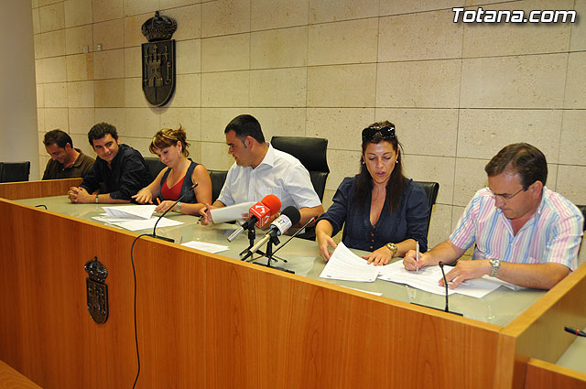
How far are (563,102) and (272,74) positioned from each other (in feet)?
7.91

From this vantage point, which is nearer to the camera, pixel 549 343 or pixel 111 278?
pixel 549 343

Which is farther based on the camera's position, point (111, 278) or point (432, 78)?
point (432, 78)

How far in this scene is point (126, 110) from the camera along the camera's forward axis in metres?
5.72

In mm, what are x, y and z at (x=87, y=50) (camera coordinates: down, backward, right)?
(-1906, -6211, -2725)

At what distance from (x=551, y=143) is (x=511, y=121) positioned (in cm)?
28

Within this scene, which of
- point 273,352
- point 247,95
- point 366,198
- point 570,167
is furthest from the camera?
point 247,95

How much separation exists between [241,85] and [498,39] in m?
2.39

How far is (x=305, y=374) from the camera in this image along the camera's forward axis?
131cm

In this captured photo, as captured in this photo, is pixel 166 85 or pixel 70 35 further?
pixel 70 35

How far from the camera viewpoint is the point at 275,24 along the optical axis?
427 cm

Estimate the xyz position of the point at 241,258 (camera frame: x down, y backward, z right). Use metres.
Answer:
(0.24, -1.75, -0.19)

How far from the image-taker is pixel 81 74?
6.37 meters

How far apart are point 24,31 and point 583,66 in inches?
264

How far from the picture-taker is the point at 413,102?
3525 mm

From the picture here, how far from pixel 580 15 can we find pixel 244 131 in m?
2.15

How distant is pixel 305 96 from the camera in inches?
163

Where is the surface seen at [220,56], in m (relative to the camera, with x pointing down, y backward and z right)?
(-1.39, -4.73, -0.73)

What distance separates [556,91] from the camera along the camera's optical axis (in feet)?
9.71

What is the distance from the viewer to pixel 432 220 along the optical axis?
3570 millimetres

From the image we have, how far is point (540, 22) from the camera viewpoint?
2.97 metres

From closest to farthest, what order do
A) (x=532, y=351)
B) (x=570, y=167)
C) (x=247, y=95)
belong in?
1. (x=532, y=351)
2. (x=570, y=167)
3. (x=247, y=95)

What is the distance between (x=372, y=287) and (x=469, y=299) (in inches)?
11.5
